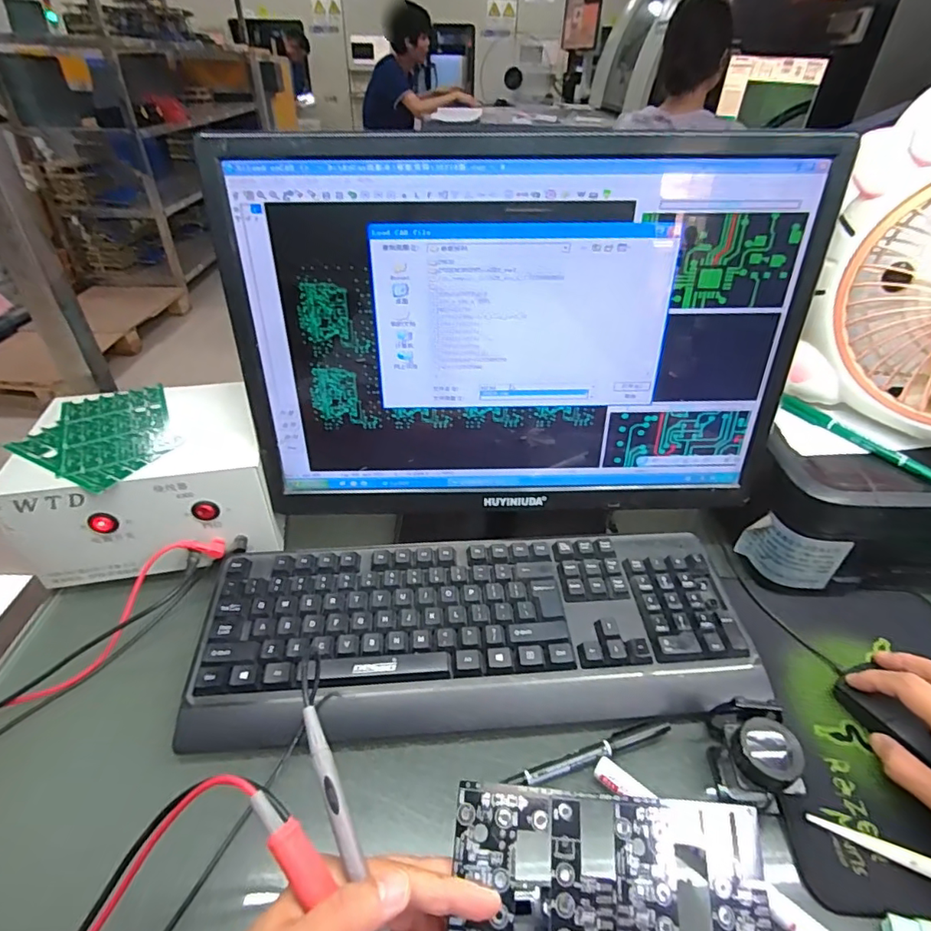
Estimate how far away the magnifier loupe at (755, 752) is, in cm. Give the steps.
Edge pixels: (763, 708), (763, 812)
Actual span ~ 7.0 cm
Span in pixels = 812 - 708 = 104 px
Focal length ~ 520 px
Depth = focal length * actual span / span in pixels = 520 * 7.0 / 104 = 35.0 cm
